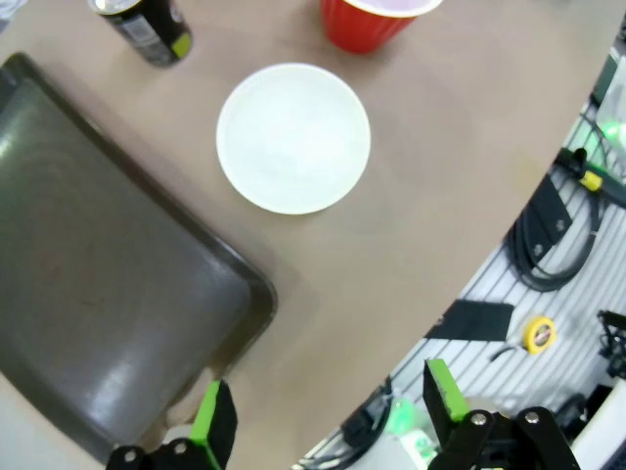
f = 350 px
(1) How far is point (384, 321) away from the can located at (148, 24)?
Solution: Roughly 33.5 centimeters.
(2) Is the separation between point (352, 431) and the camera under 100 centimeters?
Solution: Yes
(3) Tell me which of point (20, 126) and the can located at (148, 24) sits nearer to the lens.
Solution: The can located at (148, 24).
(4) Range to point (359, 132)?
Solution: About 29.6 centimeters from the camera.
